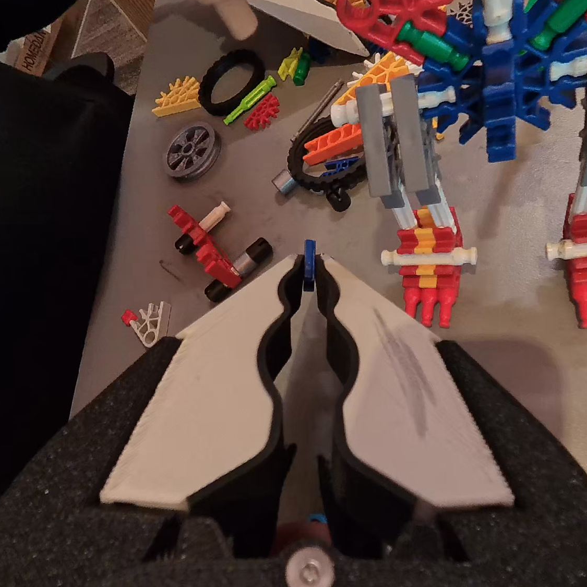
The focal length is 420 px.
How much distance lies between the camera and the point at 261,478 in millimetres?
68

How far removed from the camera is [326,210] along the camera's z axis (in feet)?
0.64

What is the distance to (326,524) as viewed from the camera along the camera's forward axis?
144 mm

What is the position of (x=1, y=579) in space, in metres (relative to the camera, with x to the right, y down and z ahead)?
(-0.037, 0.037, 0.055)

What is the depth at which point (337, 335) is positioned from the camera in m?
0.10

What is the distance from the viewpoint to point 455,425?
0.242 ft

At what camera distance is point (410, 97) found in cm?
10.6

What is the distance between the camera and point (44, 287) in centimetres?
22.5

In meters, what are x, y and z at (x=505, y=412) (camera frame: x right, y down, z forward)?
(0.040, 0.023, 0.076)

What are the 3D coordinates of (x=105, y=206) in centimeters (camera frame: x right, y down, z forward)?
(-11.6, -5.3, 27.0)

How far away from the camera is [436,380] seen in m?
0.08

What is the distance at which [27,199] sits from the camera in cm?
22.7
